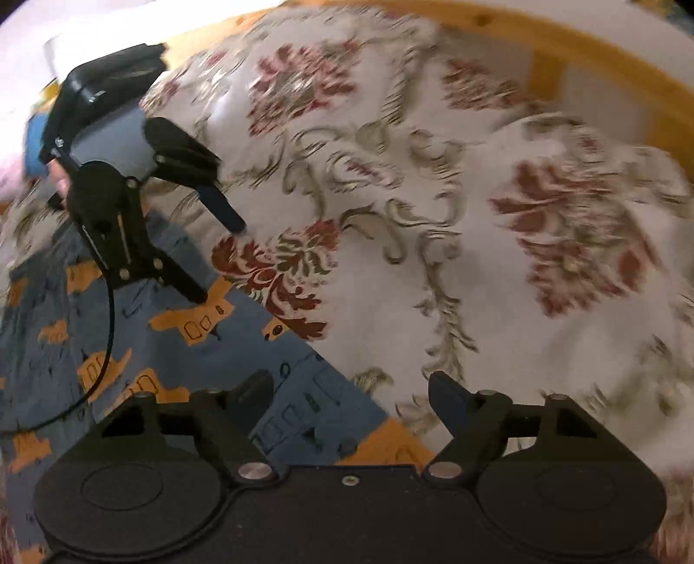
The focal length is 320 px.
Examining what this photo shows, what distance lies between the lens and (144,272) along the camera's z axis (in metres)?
0.200

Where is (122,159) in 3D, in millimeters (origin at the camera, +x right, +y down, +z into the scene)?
(-176, -108, 187)

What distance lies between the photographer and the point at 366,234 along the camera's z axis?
0.273m

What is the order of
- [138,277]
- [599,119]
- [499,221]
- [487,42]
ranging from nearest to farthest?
[138,277] → [499,221] → [599,119] → [487,42]

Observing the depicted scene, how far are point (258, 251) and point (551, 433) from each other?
284 millimetres

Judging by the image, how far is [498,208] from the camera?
0.757ft

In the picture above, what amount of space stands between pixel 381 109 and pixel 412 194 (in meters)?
0.143

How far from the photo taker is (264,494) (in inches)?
1.92

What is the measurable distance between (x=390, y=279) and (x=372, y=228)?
1.79 inches

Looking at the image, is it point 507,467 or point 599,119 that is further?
point 599,119

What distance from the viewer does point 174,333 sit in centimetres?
24.0

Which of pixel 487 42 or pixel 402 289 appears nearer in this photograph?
pixel 402 289

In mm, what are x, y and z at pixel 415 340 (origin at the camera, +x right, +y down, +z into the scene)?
(46, 30, 231)

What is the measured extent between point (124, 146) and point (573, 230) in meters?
0.348

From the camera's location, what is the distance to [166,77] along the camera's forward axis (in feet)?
1.257

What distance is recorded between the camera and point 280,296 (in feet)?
0.871

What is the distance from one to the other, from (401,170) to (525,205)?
114 millimetres

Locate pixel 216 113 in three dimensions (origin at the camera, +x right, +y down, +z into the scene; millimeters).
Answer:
(-183, -251, 359)

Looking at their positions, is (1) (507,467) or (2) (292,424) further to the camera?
(2) (292,424)

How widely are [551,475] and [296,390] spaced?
0.581 feet

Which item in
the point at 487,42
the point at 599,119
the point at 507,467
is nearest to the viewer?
the point at 507,467

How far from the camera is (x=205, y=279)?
0.897 feet

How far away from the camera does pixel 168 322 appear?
24.6 centimetres
